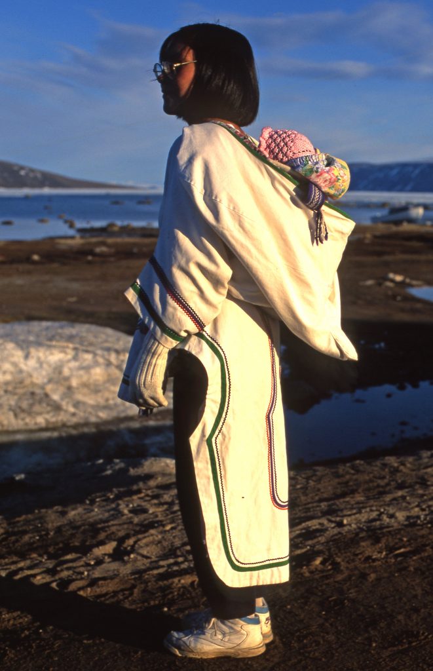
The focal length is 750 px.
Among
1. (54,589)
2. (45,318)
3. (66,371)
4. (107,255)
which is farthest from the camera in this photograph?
(107,255)

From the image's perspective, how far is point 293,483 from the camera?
181 inches

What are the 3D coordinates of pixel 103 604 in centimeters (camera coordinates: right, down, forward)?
(-44, 104, 291)

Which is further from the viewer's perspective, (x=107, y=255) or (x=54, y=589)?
(x=107, y=255)

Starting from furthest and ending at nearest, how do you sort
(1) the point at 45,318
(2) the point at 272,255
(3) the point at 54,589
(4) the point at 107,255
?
(4) the point at 107,255 → (1) the point at 45,318 → (3) the point at 54,589 → (2) the point at 272,255

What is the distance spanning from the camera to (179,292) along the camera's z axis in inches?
83.4

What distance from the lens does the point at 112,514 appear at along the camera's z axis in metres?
4.00

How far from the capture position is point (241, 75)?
2.17 m

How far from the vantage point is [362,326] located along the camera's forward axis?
415 inches

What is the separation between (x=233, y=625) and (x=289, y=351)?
266 inches

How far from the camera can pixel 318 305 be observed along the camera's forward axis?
7.43 feet

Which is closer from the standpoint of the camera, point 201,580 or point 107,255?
point 201,580

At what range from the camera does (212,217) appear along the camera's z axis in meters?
2.07

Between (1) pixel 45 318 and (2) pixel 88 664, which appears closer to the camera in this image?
(2) pixel 88 664

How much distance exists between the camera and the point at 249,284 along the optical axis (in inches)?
87.4

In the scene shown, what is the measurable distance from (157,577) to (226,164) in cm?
187

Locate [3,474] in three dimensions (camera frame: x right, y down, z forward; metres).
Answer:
(-1.52, 1.00, 5.40)

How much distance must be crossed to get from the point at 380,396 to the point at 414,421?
818 mm

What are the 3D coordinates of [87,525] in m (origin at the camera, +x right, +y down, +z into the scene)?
(-0.66, 0.97, 3.84)

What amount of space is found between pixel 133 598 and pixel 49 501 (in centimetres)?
166

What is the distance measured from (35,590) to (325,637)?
1.20 meters

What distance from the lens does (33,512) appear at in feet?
13.6

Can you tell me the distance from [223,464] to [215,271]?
593 millimetres
